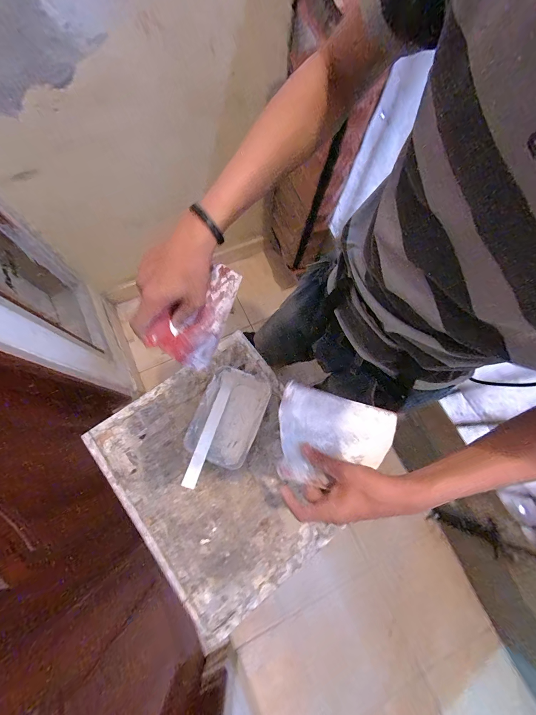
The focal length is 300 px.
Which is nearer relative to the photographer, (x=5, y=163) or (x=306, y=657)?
(x=5, y=163)

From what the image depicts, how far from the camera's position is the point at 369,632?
1.29 m

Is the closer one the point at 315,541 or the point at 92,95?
the point at 315,541

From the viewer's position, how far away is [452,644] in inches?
49.49

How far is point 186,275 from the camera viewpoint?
36.9 cm

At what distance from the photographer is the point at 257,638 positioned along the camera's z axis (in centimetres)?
124.1

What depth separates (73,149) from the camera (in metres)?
0.91

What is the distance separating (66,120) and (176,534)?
1.07m

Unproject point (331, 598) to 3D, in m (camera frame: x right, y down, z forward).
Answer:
(0.276, 1.054, 1.323)

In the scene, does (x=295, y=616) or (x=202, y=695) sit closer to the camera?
(x=202, y=695)

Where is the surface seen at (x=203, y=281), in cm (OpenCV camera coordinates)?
(-8.2, -9.6, 38.1)

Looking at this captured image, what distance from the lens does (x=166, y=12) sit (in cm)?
71.2

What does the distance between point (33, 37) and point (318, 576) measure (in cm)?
195.1

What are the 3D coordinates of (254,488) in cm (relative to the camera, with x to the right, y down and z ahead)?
(-2.7, 25.6, 59.2)

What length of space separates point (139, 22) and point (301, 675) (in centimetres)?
216.7

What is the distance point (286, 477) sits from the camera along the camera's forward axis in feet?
1.37

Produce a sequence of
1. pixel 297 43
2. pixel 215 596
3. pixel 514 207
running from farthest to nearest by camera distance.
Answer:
pixel 297 43
pixel 215 596
pixel 514 207

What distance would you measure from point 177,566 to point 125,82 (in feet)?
3.81

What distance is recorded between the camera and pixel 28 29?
2.039 ft

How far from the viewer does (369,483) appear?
0.39 meters

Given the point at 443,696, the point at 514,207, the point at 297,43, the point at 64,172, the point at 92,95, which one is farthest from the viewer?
the point at 443,696

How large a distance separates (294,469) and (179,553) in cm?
31.2

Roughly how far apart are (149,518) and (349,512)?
38.7cm
